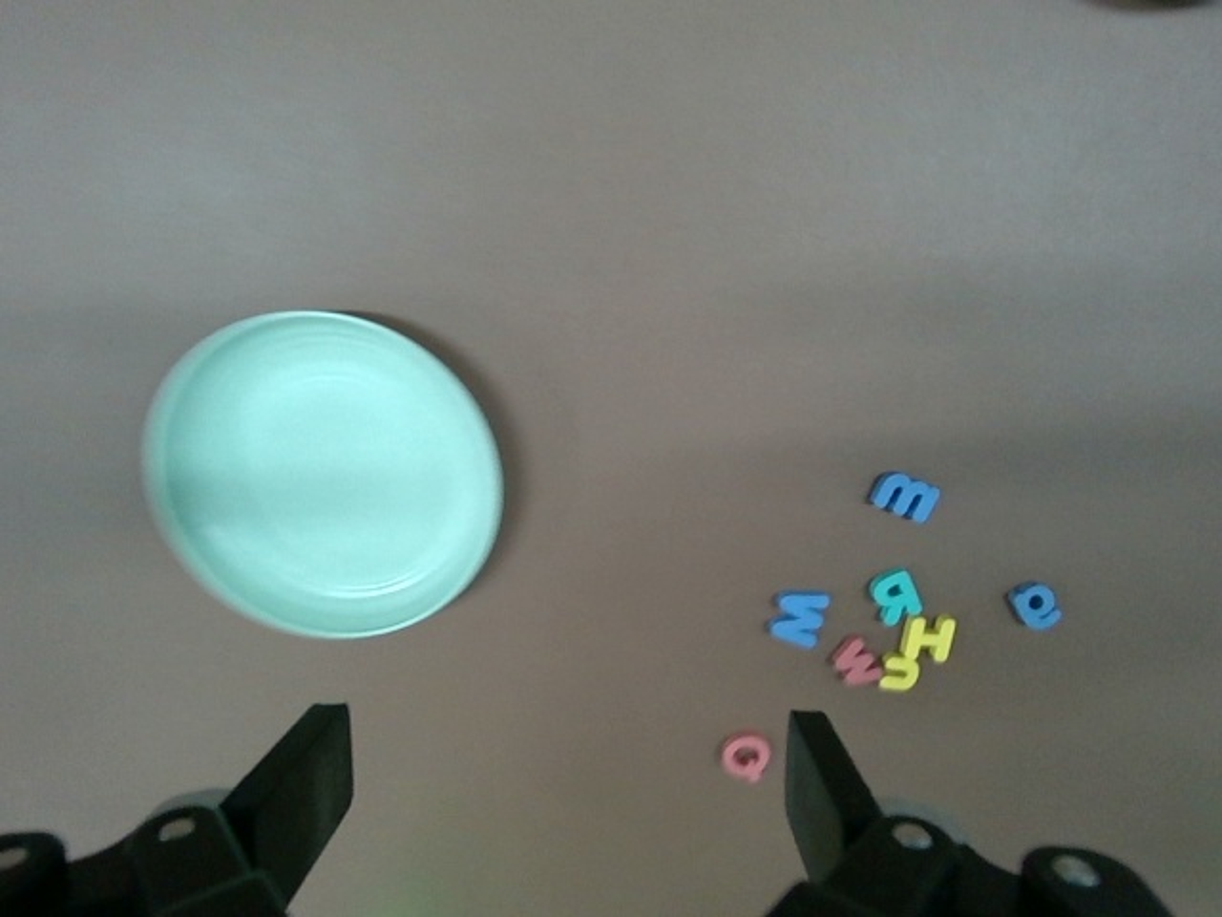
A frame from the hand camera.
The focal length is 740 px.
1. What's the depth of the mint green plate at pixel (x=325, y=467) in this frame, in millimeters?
It's roughly 446 millimeters from the lens.
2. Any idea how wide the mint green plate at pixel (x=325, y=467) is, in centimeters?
20.4 centimeters wide.
